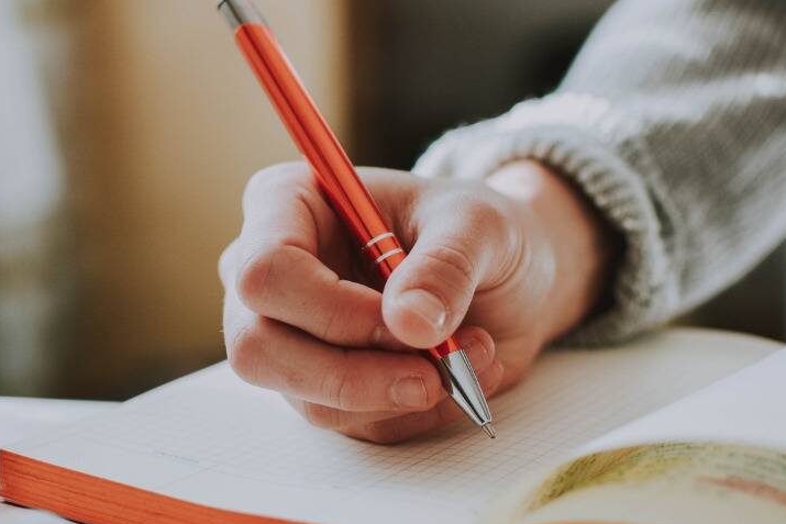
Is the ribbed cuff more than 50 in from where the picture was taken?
No
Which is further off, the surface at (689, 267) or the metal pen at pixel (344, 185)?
The surface at (689, 267)
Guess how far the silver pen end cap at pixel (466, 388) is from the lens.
17.0 in
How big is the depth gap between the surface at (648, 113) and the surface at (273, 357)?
4.9 in
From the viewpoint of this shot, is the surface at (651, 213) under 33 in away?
Yes
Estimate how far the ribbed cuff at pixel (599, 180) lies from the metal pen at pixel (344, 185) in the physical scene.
4.6 in
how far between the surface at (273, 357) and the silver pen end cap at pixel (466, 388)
1.9 in
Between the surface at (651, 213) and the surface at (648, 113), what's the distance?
1.4 in
